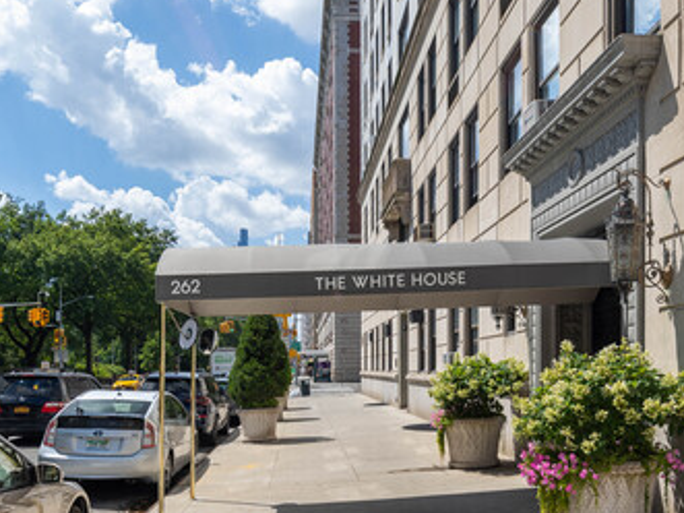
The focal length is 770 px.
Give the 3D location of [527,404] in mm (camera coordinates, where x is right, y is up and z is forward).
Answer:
(1798, -1426, 7175)

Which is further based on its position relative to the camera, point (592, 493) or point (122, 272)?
point (122, 272)

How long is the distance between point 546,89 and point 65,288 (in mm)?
46971

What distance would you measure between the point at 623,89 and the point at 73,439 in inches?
351

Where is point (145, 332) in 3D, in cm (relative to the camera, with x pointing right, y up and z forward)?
(-1571, -625, 6399)

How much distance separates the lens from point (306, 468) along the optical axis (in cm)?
1300

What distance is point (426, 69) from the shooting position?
78.3 ft

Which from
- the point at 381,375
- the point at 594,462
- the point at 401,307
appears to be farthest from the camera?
the point at 381,375

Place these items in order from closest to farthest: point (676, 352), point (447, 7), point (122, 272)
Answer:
point (676, 352), point (447, 7), point (122, 272)

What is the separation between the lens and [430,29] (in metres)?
22.9

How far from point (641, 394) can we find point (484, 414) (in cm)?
556

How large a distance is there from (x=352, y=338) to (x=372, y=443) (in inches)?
1721

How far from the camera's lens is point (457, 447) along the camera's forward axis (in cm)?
1186

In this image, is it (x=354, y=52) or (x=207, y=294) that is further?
(x=354, y=52)

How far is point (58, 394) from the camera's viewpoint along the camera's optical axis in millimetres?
16627

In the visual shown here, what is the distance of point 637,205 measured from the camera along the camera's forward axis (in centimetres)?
843

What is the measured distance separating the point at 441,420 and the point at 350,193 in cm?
5214

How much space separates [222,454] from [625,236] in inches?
413

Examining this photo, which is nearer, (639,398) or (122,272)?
(639,398)

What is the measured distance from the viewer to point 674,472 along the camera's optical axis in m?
6.94

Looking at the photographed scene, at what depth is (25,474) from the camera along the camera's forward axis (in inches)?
238

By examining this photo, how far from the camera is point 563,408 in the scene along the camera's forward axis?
659 centimetres

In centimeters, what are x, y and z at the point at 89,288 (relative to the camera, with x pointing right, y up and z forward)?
(-1710, -234, 5484)
